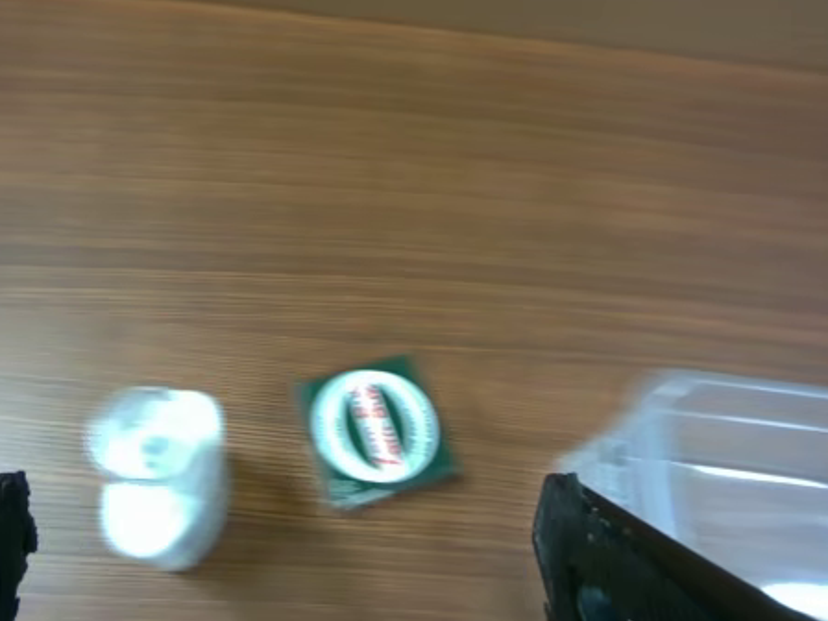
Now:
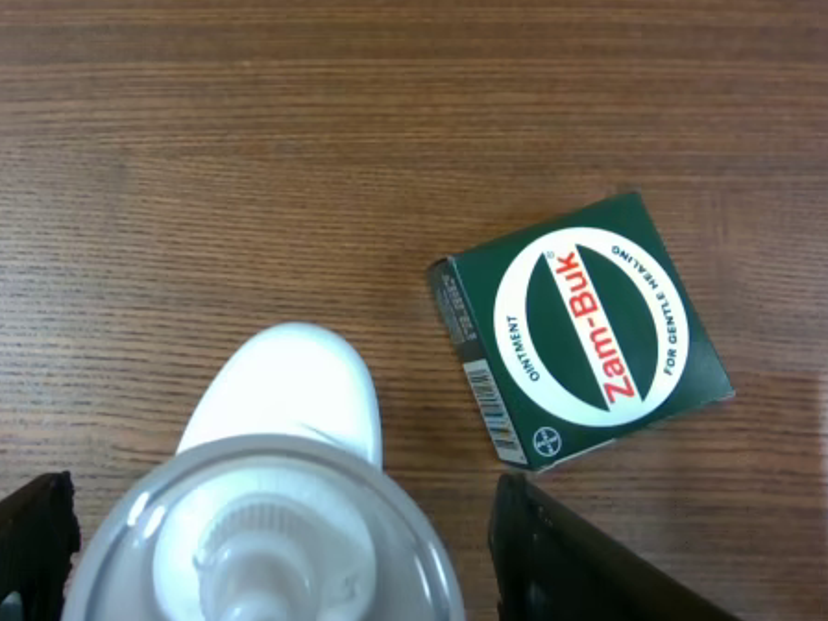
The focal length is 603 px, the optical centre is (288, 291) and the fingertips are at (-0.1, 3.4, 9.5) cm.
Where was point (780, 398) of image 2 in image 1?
[506, 481]
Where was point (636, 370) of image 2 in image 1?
[406, 452]
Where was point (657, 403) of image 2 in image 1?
[415, 472]
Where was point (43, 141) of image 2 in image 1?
[78, 310]
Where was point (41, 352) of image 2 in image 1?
[48, 427]
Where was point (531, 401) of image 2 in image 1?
[335, 465]
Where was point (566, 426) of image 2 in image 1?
[356, 480]
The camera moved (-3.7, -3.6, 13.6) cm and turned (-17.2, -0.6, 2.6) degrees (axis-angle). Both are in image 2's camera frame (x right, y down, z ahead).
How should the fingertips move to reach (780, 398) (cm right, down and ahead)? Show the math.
In image 1: (506, 481)
Lens distortion: small
Corrected for the turn = (506, 481) rotated by (17.2, 0.6, -2.6) degrees = (507, 285)
Disparity in x = 507 − 780 = -273 px
Pixels from centre = 507 − 288 = 219 px
Depth = (focal length × move right − pixels from centre × move ahead) / disparity = (603 × (-3.7) − 219 × 13.6) / (-273) = (-2231.1 − 2978.4) / (-273) = -5209.5 / (-273) = 19.1 cm
Right of the camera ≈ 15.9 cm
Down from the camera ≈ 3.4 cm
From the fingertips = (right, down, depth) − fingertips = (15.9, 3.4, 19.1) − (-0.1, 3.4, 9.5) = (16.0, 0.0, 9.6) cm
Would the fingertips close on that exact spot? no
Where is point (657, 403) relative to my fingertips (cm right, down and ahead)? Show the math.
In image 1: (415, 472)
Lens distortion: small
Corrected for the turn = (415, 472) rotated by (17.2, 0.6, -2.6) degrees = (420, 280)
Disparity in x = 420 − 657 = -237 px
Pixels from centre = 420 − 288 = 132 px
Depth = (focal length × move right − pixels from centre × move ahead) / disparity = (603 × (-3.7) − 132 × 13.6) / (-237) = (-2231.1 − 1795.2) / (-237) = -4026.3 / (-237) = 17.0 cm
Right of the camera = (x − centre x) × depth / focal length = (657 − 288) × 17.0 / 603 = 10.4 cm
Down from the camera = (y − centre y) × depth / focal length = (403 − 291) × 17.0 / 603 = 3.2 cm
From the fingertips = (right, down, depth) − fingertips = (10.4, 3.2, 17.0) − (-0.1, 3.4, 9.5) = (10.5, -0.2, 7.5) cm
Would the fingertips close on that exact spot? no
